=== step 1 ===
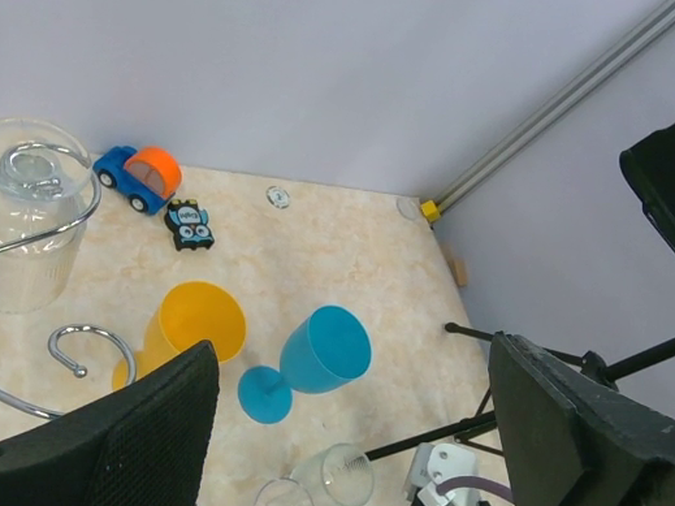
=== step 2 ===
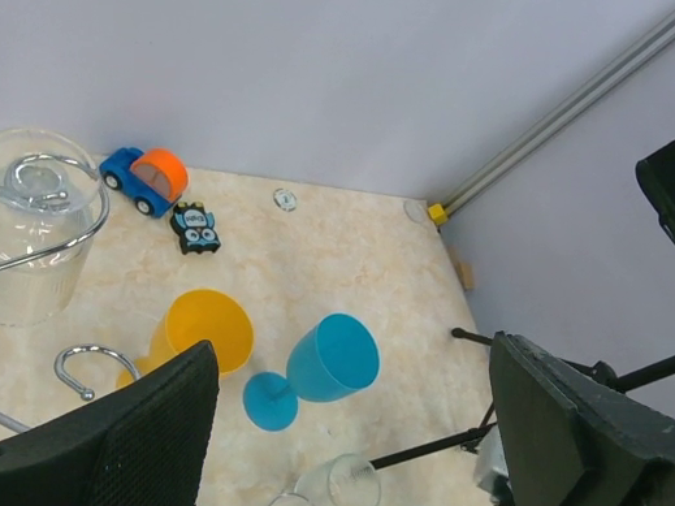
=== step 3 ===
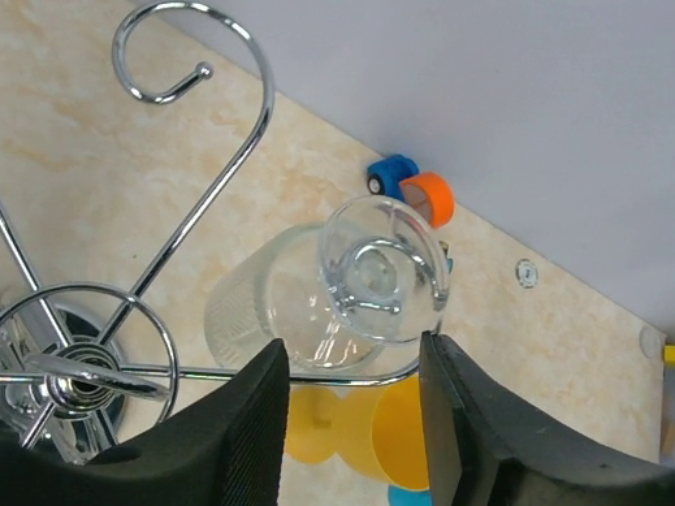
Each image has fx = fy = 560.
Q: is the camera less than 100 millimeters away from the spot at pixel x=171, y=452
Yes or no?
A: yes
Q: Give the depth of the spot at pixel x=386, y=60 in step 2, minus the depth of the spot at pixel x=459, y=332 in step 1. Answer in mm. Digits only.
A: -206
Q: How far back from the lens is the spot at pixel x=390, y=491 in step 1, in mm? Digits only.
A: 728
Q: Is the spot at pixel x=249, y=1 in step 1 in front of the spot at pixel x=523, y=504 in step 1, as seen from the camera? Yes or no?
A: no
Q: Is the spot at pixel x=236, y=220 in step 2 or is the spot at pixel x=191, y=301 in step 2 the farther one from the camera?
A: spot at pixel x=236, y=220 in step 2
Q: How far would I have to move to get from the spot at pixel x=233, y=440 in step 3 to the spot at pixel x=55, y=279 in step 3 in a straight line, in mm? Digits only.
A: 431
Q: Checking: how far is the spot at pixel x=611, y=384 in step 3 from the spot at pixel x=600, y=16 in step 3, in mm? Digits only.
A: 563
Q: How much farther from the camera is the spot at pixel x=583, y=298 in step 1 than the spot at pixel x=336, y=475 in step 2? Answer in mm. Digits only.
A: 355
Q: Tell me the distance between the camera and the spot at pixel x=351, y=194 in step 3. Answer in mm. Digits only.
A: 632
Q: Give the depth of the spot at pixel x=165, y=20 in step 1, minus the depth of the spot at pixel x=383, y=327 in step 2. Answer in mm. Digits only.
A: -255
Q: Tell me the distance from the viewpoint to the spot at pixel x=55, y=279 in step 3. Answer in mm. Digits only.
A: 459
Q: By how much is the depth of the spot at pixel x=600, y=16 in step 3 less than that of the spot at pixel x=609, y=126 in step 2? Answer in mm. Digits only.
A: 454
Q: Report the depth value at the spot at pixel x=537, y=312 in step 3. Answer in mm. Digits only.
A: 748
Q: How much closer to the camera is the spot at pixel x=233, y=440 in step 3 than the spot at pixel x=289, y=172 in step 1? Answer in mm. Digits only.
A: 834
